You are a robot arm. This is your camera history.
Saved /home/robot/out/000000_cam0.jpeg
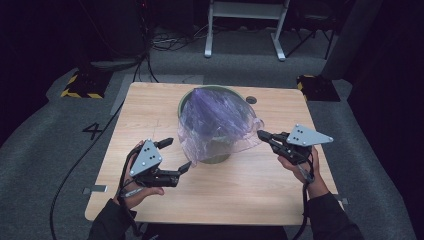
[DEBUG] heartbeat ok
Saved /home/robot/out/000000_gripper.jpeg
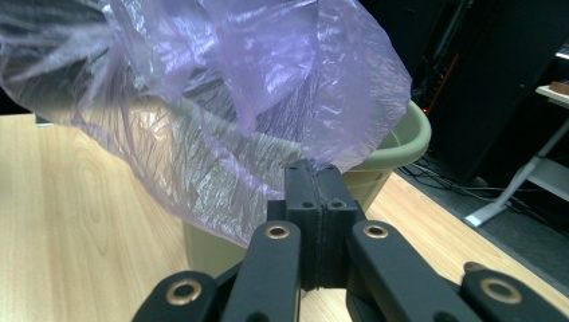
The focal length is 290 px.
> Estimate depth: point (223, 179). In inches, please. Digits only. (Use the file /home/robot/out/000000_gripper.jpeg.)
4.8
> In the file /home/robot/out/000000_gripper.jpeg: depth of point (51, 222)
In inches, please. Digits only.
12.1
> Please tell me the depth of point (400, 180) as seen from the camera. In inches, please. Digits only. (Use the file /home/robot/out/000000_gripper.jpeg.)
20.9
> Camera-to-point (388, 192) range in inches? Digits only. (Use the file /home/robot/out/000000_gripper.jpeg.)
19.4
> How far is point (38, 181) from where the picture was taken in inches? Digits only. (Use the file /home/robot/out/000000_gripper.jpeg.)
13.7
